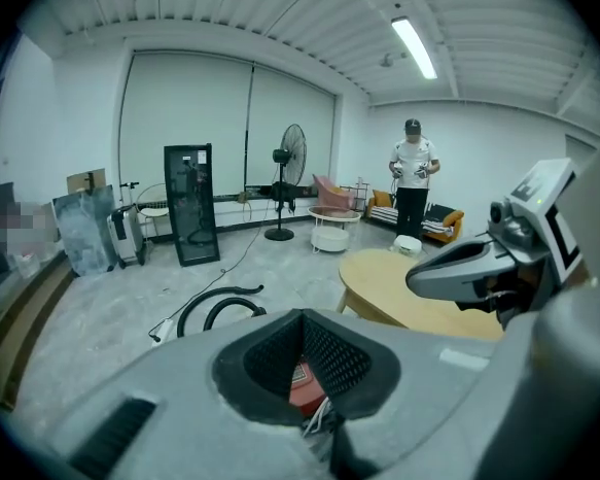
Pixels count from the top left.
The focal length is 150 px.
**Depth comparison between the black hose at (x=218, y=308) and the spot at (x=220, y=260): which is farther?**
the spot at (x=220, y=260)

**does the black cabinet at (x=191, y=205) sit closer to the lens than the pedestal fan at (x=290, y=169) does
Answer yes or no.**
yes

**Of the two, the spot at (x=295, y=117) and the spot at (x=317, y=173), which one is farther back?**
the spot at (x=317, y=173)

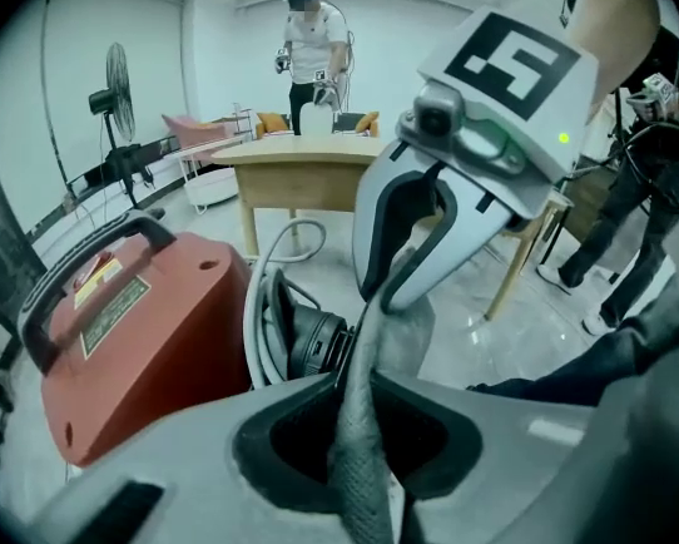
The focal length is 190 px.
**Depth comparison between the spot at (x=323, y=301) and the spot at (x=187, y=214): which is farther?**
the spot at (x=187, y=214)

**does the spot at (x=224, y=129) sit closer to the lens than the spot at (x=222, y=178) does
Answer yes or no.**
no

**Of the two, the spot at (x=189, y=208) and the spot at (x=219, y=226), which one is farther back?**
the spot at (x=189, y=208)

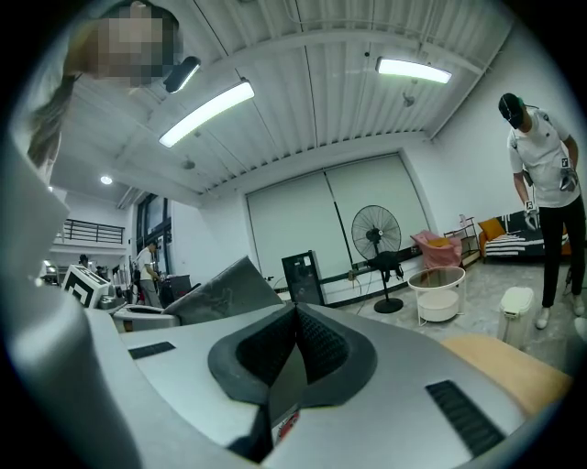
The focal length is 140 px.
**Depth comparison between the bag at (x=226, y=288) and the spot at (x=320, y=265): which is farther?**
the spot at (x=320, y=265)

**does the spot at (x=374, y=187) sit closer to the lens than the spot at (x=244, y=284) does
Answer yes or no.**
no

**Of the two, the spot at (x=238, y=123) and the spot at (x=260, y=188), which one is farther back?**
the spot at (x=260, y=188)

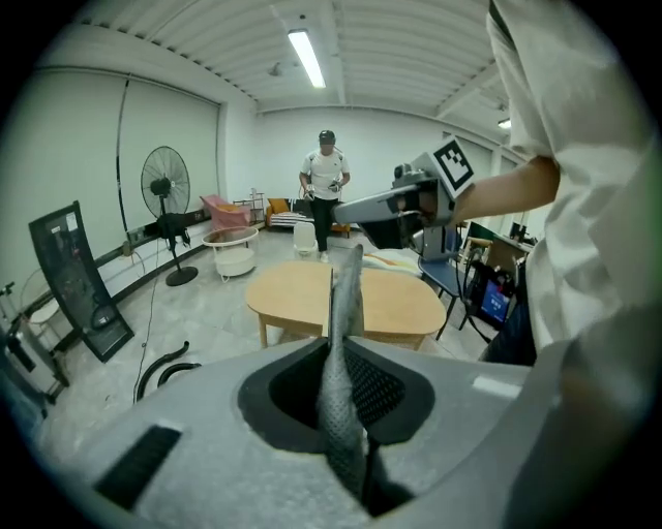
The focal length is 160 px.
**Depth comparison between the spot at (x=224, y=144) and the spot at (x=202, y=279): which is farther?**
the spot at (x=224, y=144)

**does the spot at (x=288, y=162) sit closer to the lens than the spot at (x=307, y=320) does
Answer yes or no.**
no

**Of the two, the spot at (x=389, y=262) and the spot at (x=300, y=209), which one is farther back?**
the spot at (x=300, y=209)

